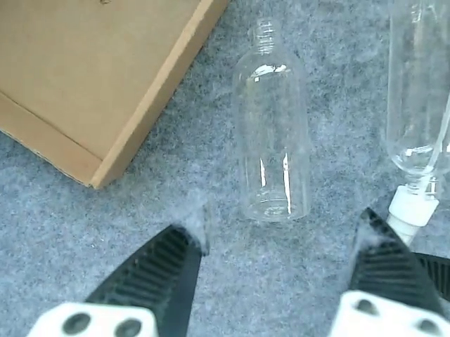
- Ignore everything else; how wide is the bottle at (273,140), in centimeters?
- 4.6 cm
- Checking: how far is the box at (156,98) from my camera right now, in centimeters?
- 17.5 cm
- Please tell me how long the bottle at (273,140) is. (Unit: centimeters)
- 13.1 cm
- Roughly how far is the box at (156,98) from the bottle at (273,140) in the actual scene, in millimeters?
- 79 mm
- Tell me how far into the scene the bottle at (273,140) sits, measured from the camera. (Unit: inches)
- 8.1 in
